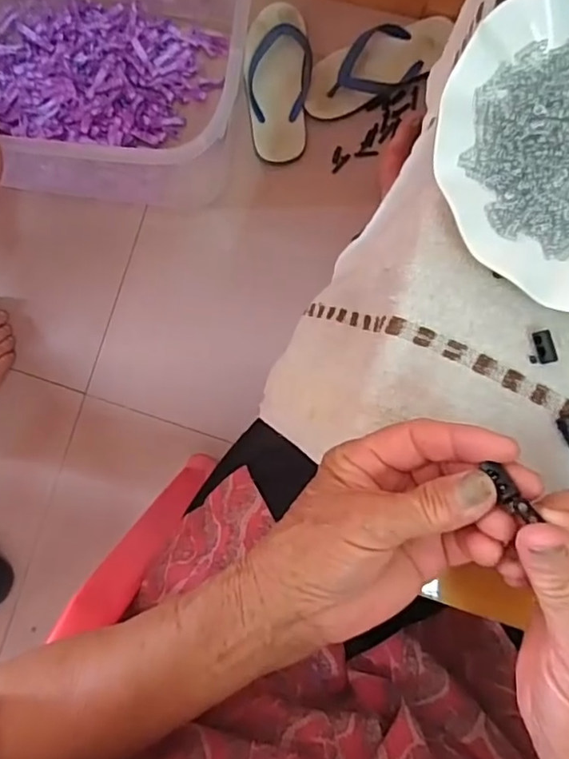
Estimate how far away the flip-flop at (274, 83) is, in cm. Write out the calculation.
Edge pixels: (278, 2), (278, 165)
Actual size: about 24.3 cm
Size in pixels = 165 - 2 = 163 px
Focal length: about 560 px
Distance from the camera = focal length * actual size / size in pixels = 560 * 24.3 / 163 = 83.5 cm
